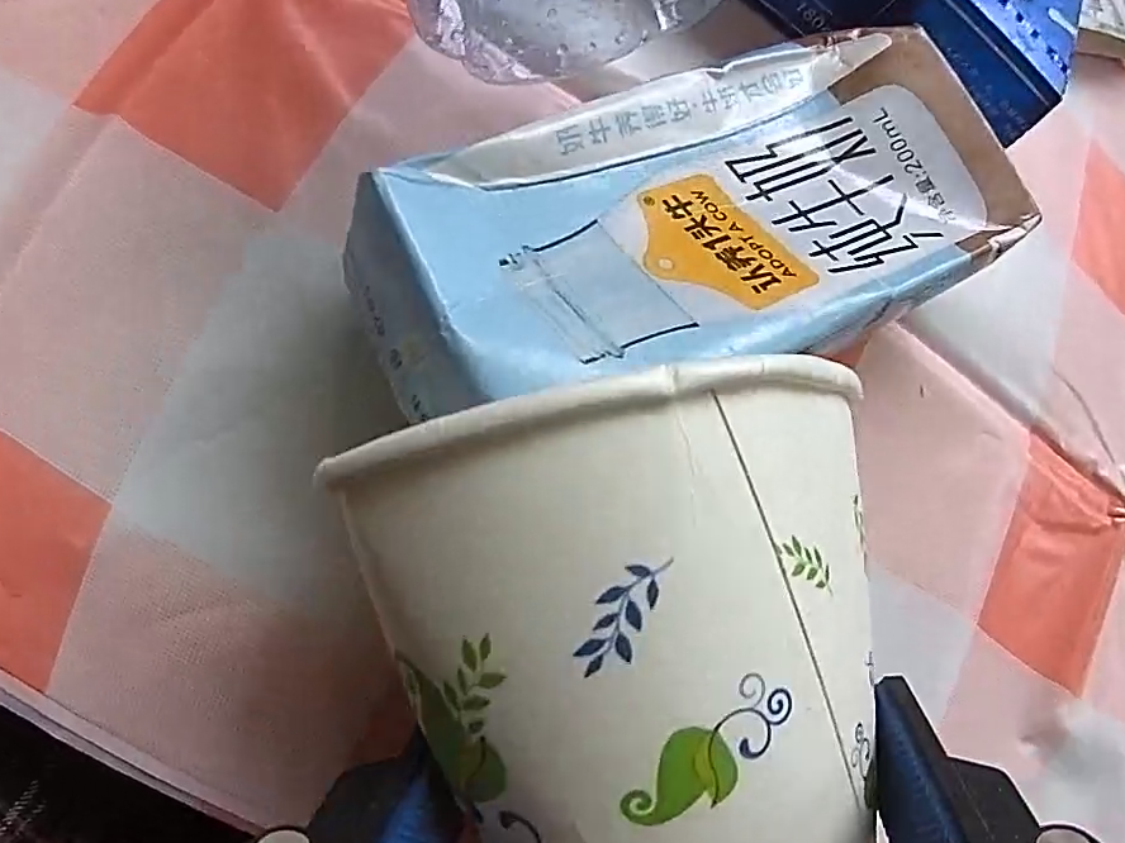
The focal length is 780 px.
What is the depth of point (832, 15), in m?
0.154
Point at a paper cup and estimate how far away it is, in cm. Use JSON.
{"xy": [616, 582], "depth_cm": 7.7}
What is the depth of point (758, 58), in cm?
11.8
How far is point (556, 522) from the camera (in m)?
0.075
